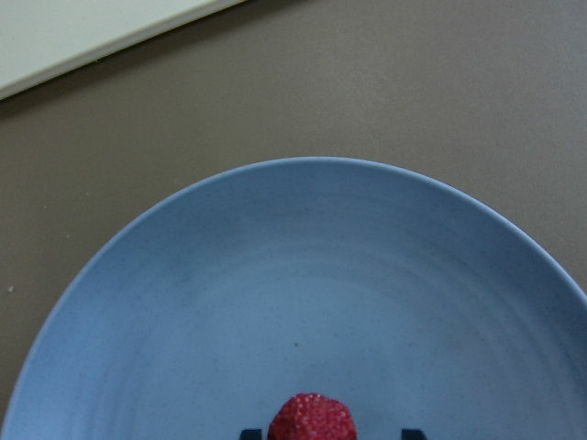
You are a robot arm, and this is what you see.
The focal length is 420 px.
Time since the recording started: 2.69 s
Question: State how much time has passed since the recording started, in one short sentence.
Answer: 2.69 seconds have passed since the recording started.

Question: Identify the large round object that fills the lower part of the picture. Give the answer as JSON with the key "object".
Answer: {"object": "blue plate"}

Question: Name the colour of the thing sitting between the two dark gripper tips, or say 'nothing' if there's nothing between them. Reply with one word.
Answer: Red

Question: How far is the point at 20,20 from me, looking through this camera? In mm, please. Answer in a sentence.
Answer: Seen from the camera, the point at 20,20 lies at a depth of 272 millimeters.

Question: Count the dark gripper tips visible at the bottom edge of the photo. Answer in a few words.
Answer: Two gripper tips

